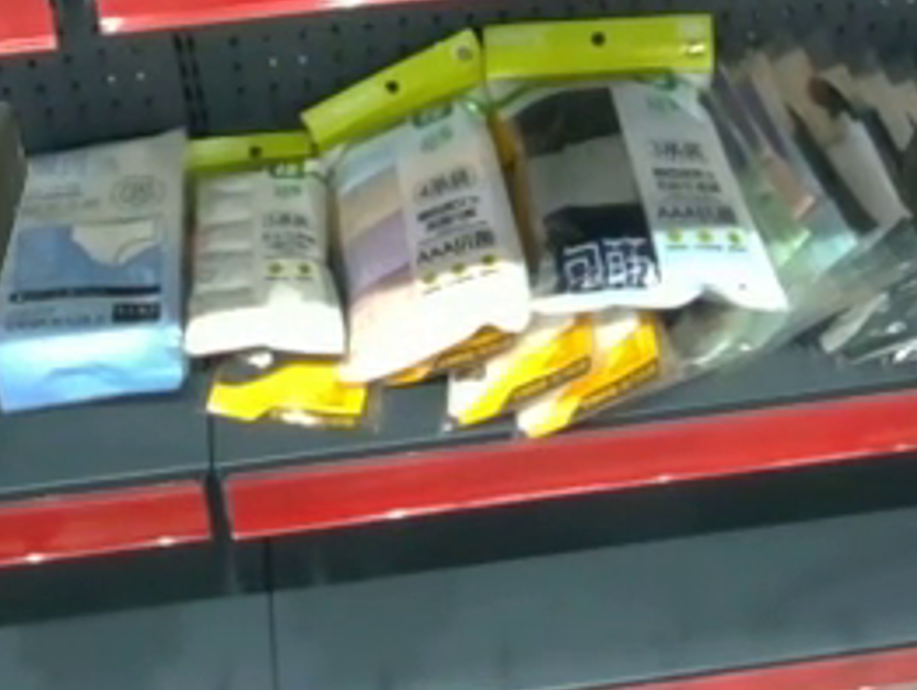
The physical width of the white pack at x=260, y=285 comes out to 3.4 in.
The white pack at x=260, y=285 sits 28.1 in from the camera.
